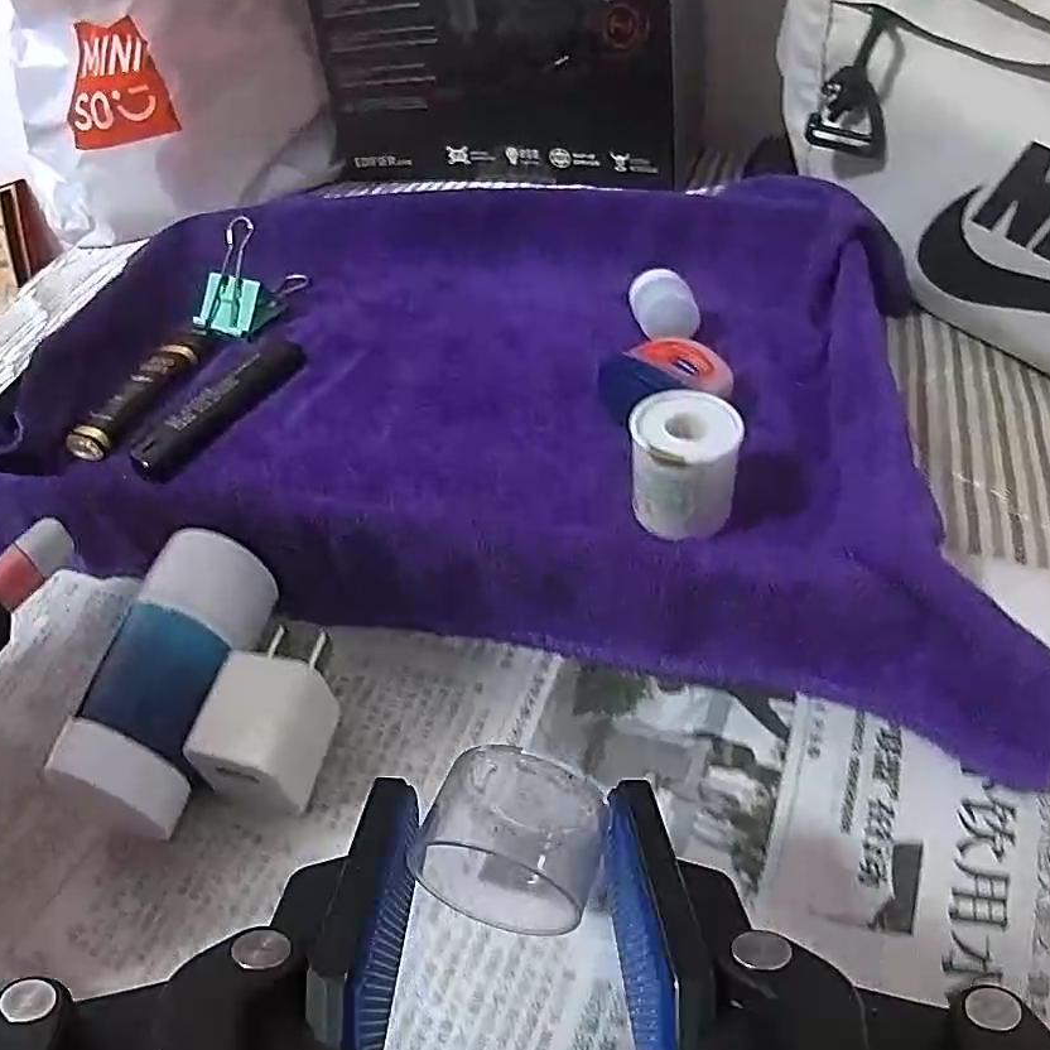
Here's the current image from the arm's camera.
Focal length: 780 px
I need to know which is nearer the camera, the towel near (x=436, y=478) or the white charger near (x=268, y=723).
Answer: The closer one is the white charger.
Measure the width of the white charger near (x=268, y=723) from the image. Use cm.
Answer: It's about 3.1 centimetres across.
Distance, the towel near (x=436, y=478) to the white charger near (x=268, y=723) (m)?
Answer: Estimated: 0.102 metres.
